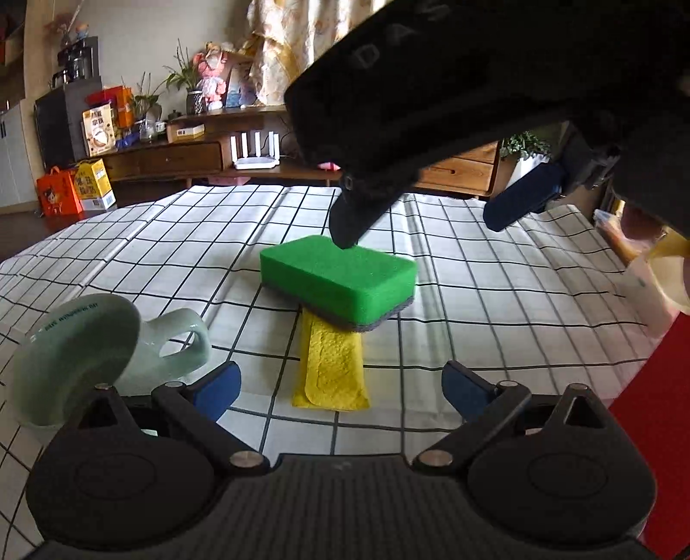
[request] What's the spatial distance between the pale green mug near x=86, y=349 and the bench near x=496, y=302?
[A] 1505 mm [B] 509 mm [C] 296 mm [D] 875 mm
[reply] [C]
[request] What's the camera depth reading for the green sponge near x=341, y=280?
[A] 92 mm [B] 193 mm
[reply] [B]
[request] Which would the camera see as farther away: the folded yellow cloth near x=334, y=371 or the bench near x=496, y=302?
[A] the bench [B] the folded yellow cloth
[reply] [A]
